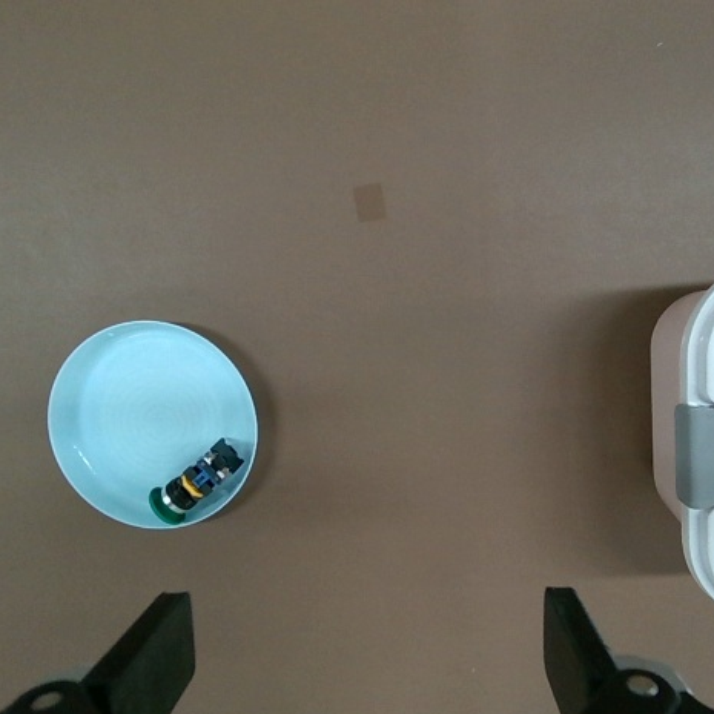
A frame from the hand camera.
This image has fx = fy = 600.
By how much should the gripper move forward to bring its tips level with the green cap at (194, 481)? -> 33.0 cm
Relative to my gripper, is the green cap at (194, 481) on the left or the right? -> Left
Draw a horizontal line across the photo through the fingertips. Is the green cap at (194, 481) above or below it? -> Above
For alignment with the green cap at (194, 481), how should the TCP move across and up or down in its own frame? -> 17.2 cm left; 5.6 cm down
